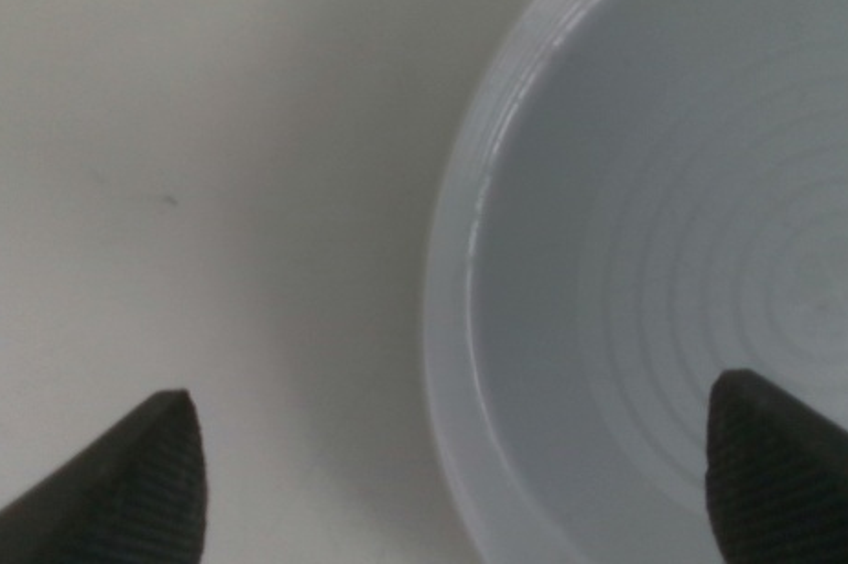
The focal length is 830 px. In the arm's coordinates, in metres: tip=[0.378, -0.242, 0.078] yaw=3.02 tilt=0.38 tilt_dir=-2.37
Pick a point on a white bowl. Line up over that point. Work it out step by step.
White bowl: at (729, 204)
Spot straight below the gripper: (396, 375)
Offset right in the picture ≈ 0.071 m
Offset up in the picture ≈ 0.032 m
Picture right, in the arm's axes = (cos(yaw), sin(yaw)) = (cos(3.02), sin(3.02)) = (-0.993, 0.121)
Picture up, in the arm's axes = (-sin(yaw), cos(yaw)) = (-0.121, -0.993)
Move = offset right × picture right + offset up × picture up = 0.071 × (-0.993, 0.121) + 0.032 × (-0.121, -0.993) = (-0.074, -0.023) m
Goal = tip + move = (0.378, -0.242) + (-0.074, -0.023) = (0.304, -0.265) m
Length of the move = √((-0.074)² + (-0.023)²) = 0.077 m
Lined up before moving (within 0.02 m)? 0.077 ≥ 0.02, so no
